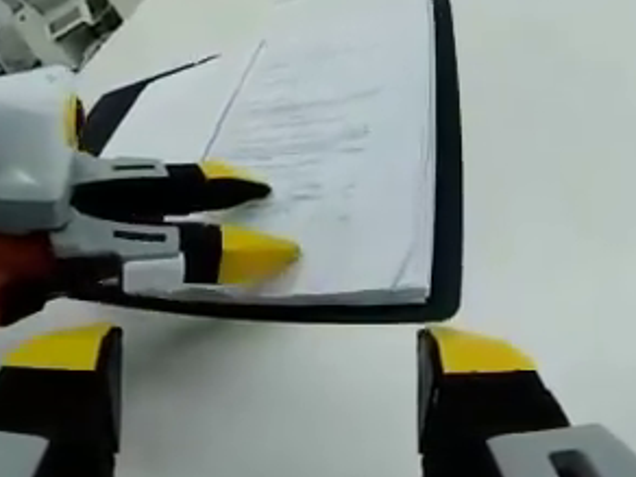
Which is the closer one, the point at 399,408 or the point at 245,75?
the point at 399,408

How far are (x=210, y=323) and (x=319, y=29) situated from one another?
0.31 meters

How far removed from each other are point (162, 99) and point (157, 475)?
407 millimetres

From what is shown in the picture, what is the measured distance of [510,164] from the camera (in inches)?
9.83

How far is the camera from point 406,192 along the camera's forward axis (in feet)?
0.85

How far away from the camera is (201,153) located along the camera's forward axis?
371 mm

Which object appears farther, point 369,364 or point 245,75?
point 245,75

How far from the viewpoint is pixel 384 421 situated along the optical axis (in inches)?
7.81

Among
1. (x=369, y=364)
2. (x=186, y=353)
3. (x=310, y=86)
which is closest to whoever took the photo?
(x=369, y=364)

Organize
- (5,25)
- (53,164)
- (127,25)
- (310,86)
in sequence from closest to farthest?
(53,164) → (310,86) → (127,25) → (5,25)

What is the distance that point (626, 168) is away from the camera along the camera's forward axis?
0.21 meters

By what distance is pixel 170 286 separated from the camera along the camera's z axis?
8.68 inches

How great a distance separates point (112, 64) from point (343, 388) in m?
0.68

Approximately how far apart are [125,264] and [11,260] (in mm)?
58

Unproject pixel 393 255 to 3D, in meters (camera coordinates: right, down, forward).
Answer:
(0.039, 0.010, 0.238)

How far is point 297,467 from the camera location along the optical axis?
0.20 metres

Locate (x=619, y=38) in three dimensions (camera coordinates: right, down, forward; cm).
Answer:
(22.6, -12.7, 25.9)

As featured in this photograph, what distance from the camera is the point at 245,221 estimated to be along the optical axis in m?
0.30

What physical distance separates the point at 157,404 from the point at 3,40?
14.367ft

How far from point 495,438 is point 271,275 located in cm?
20.1

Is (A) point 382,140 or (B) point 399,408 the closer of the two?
(B) point 399,408

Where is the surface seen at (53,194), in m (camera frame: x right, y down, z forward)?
(-0.118, -0.015, 0.182)

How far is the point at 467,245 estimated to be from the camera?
0.23 meters
